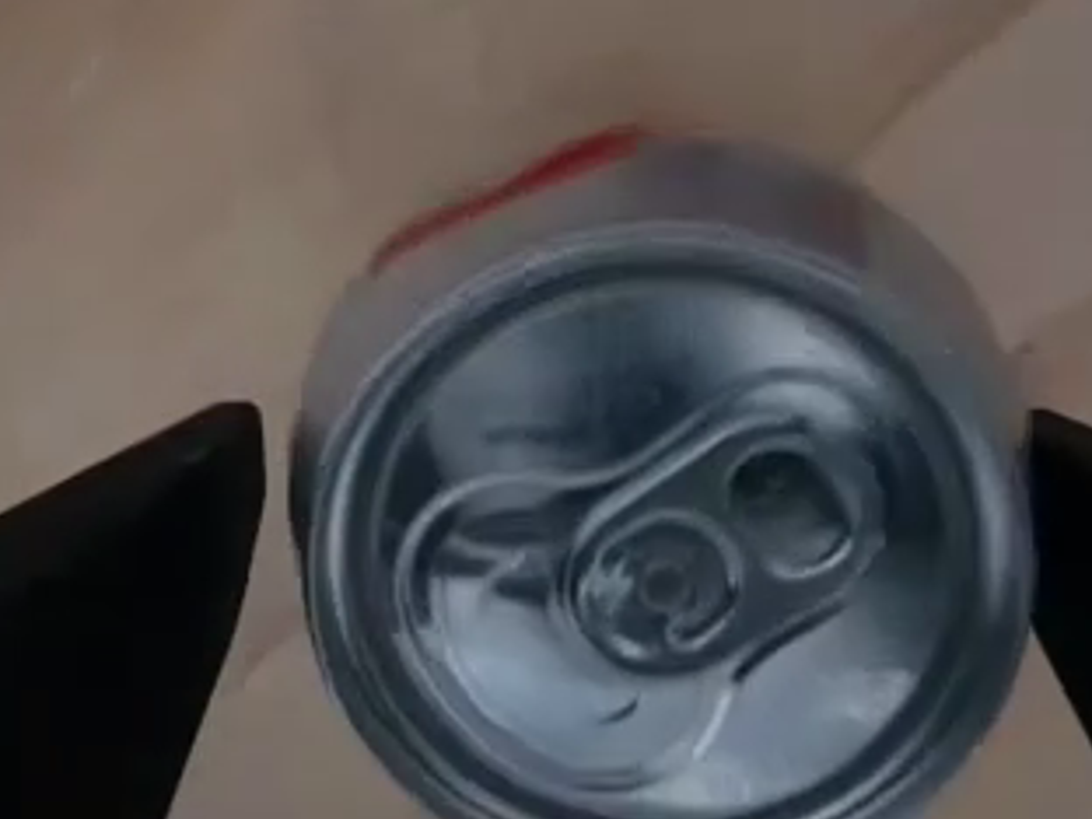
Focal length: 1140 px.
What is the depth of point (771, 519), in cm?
9.0
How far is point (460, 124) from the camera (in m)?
0.20
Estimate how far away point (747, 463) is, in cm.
8.9
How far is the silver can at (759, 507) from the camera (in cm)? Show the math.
True size ≈ 5.9 cm
Edge pixels: (292, 507), (1023, 507)
Size in pixels = 1023 - 292 = 731 px
Depth = focal length · true size / size in pixels = 1140 · 5.9 / 731 = 9.2 cm
